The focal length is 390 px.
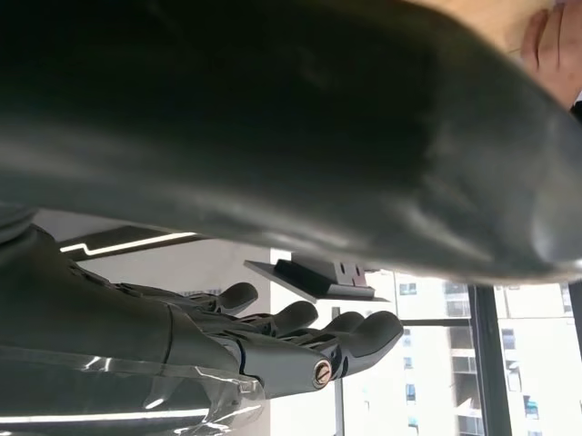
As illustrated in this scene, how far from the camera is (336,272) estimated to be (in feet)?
3.99

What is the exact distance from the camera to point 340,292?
1171 mm

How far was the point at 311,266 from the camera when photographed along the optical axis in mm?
1262

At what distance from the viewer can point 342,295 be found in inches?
46.15
